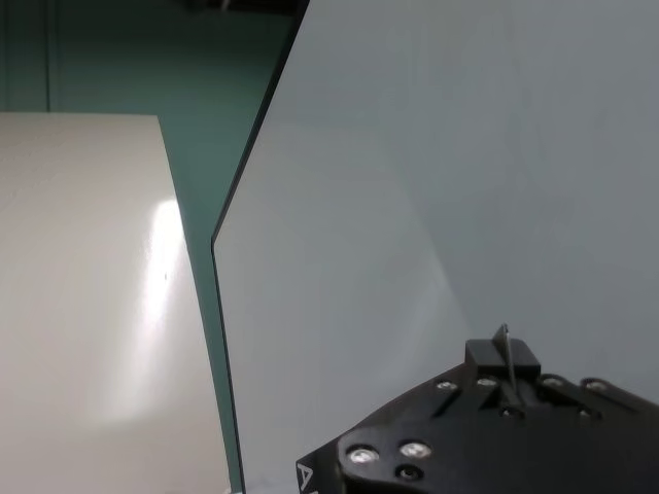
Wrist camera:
(1) Check which of the spot at column 463, row 154 and point column 409, row 224 is farther from the camera. Tell me briefly.
Solution: That's point column 409, row 224.
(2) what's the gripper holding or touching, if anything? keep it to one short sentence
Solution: It doesn't appear to be holding anything, and I can't tell whether it's touching the grey surface.
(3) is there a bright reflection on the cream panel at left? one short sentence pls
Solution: Yes, there's a bright glare streak near its right edge.
(4) From the camera, how far is point column 25, row 478 (mm)? Roughly is fine. Tell me briefly.
Solution: Looks like 1085 mm.
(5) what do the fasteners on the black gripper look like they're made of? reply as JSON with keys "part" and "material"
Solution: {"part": "gripper fasteners", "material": "metal"}
(6) Can you measure point column 151, row 104 to the spot at column 463, row 154 (mm)? Roughly is fine. Tell me briefly.
Solution: I get 1698 mm.
